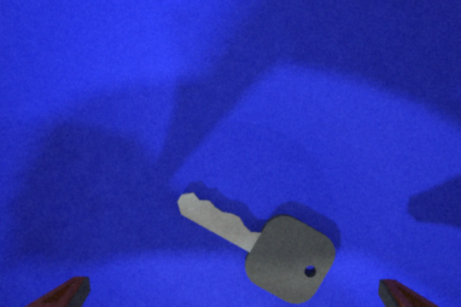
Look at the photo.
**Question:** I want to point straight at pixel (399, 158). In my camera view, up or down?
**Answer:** Up.

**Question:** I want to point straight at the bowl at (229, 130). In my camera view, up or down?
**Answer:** Up.

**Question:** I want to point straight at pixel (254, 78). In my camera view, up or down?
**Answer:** Up.

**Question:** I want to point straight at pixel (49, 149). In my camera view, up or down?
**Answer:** Up.

